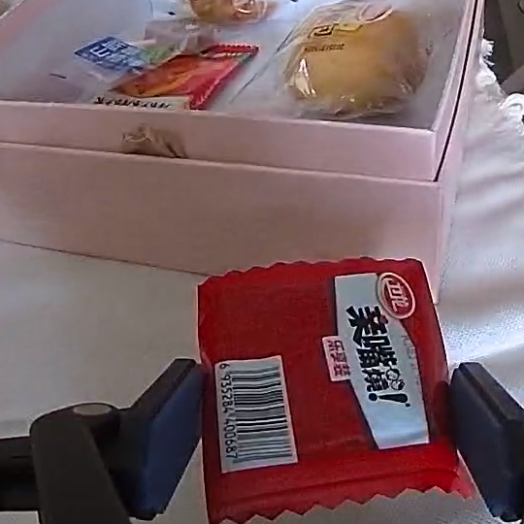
[request] Cutting the photo along a vertical line between the red snack packet at pixel (315, 348) and the blue-white packet at pixel (112, 54), which half, right or left, would the red snack packet at pixel (315, 348) end up in?
A) right
B) left
[reply] A) right
[request] To make the wrapped bun at pixel (359, 62) as far from the camera as the red snack packet at pixel (315, 348), which way would the wrapped bun at pixel (359, 62) need to move, toward the camera or away from the camera?
A) toward the camera
B) away from the camera
[reply] A) toward the camera
[request] Slicing the image top to bottom at a point between the wrapped bun at pixel (359, 62) and the blue-white packet at pixel (112, 54), would the wrapped bun at pixel (359, 62) be in the right or left half?
A) right
B) left
[reply] A) right
[request] Would it be wrong to deny that the small pastry at pixel (223, 6) is to the right of the red snack packet at pixel (315, 348), from the camera's perspective?
A) no
B) yes
[reply] A) no
[request] If I tell someone to run a cable straight from the camera to one object, which needs less cable, the red snack packet at pixel (315, 348) or the blue-white packet at pixel (112, 54)?
A) the red snack packet
B) the blue-white packet
[reply] A) the red snack packet
